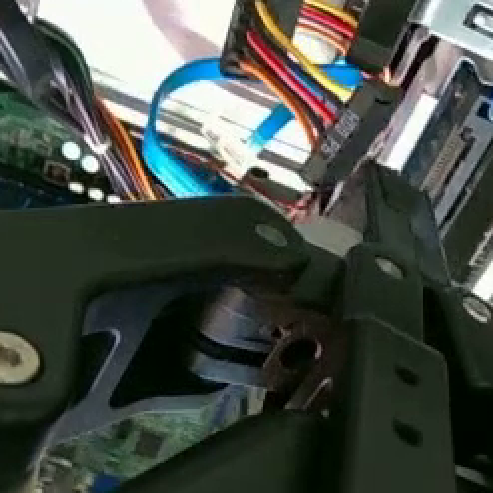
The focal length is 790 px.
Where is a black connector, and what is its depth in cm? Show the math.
Location: (364, 116)
Endpoints: (317, 186), (388, 85)
Size in pixels = √((388 - 317)² + (186 - 85)²) = 123 px
Actual size ≈ 2.5 cm
Depth = focal length × actual size / size in pixels = 790 × 2.5 / 123 = 16.1 cm
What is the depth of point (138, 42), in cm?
34.1
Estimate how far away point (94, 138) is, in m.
0.283
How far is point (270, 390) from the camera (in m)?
0.116
